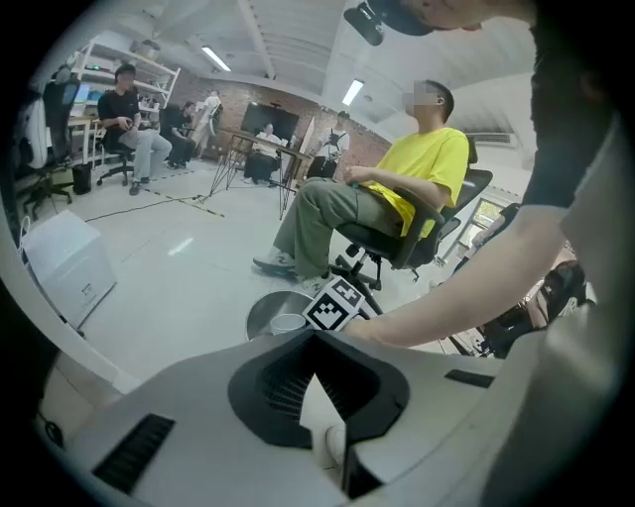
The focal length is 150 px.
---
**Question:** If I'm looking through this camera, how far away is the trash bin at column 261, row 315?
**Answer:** 16.6 in

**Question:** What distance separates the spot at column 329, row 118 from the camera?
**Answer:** 128.9 in

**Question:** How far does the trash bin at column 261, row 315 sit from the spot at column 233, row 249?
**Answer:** 27.1 in

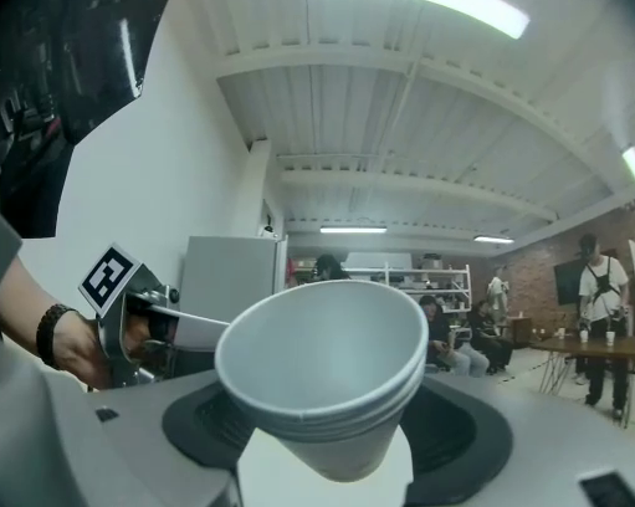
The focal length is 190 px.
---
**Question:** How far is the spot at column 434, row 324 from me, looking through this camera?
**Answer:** 77.6 in

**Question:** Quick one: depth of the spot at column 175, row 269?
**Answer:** 37.9 in

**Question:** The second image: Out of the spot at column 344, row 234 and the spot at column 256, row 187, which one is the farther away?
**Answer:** the spot at column 344, row 234

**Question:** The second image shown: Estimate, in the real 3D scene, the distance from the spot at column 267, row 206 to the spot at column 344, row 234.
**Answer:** 99.5 in

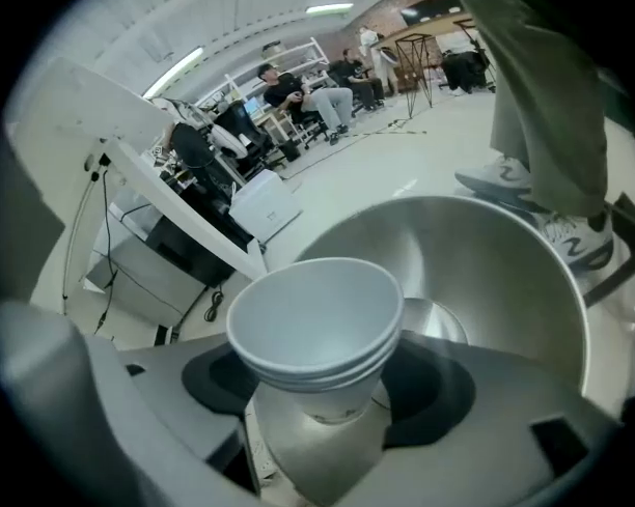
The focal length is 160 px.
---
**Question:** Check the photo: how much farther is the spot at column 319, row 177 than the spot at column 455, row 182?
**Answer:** 24.0 in

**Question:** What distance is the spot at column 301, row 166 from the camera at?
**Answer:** 60.2 in

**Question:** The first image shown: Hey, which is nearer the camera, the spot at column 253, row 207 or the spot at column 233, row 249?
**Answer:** the spot at column 233, row 249

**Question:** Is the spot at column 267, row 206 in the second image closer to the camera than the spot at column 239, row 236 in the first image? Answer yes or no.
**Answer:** no

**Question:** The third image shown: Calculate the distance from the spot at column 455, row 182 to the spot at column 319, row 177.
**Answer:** 32.9 in

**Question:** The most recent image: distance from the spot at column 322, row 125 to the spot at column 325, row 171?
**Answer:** 54.6 in

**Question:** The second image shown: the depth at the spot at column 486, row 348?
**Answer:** 80.9 in

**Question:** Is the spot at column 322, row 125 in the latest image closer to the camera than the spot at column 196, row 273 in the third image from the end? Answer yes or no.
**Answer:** no

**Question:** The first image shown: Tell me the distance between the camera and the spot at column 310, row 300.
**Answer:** 18.0 in

